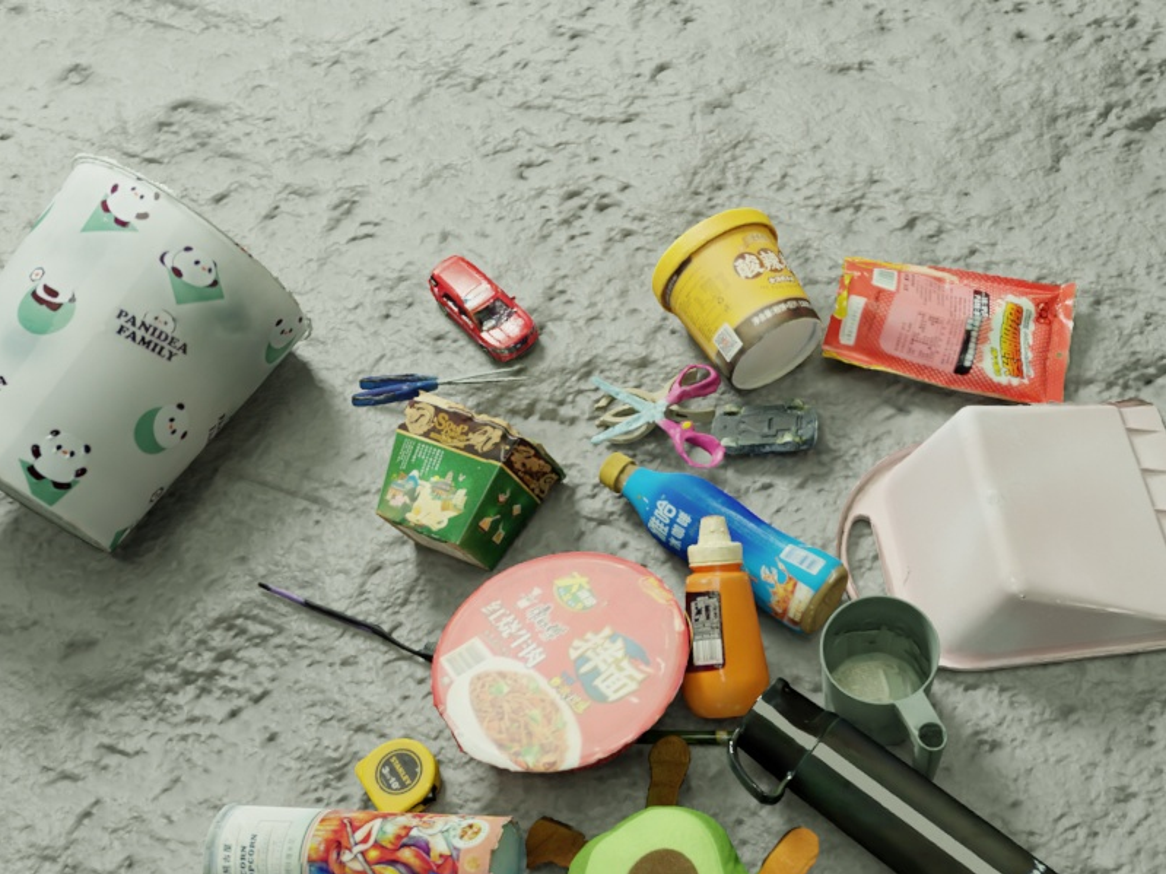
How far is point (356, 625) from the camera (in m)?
1.070
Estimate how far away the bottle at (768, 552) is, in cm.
106.1
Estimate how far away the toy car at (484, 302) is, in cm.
119.9
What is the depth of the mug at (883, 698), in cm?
96.6
